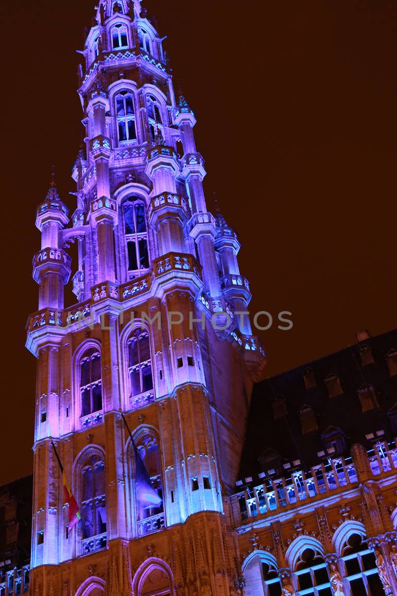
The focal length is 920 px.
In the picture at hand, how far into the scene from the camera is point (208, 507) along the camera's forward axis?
3608cm

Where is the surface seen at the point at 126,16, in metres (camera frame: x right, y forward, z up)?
(-5.05, 64.44, 19.62)

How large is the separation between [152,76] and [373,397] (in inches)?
1122

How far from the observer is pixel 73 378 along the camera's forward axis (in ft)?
144

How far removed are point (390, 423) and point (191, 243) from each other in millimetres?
15711

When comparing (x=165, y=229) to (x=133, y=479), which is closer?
(x=133, y=479)

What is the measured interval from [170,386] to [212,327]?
19.9 feet

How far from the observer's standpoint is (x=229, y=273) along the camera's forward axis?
53.1 metres

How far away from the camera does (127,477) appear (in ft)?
129

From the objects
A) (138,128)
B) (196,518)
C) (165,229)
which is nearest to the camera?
(196,518)

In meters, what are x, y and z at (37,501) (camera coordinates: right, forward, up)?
(-7.15, 40.47, -9.03)

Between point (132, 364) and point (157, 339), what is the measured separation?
1879 mm

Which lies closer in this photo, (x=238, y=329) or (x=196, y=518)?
(x=196, y=518)

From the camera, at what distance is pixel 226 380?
4495 cm

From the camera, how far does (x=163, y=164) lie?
164 ft

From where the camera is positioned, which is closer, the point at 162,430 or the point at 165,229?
the point at 162,430

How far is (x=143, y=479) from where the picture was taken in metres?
38.3

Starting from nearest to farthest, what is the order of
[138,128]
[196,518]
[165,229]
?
[196,518]
[165,229]
[138,128]

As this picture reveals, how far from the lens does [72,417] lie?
42.5 m

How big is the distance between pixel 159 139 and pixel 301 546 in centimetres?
2545

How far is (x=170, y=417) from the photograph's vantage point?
3960cm

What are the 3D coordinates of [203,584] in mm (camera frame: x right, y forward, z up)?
(174, 33954, -10623)

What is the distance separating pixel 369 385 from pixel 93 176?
21.0 meters
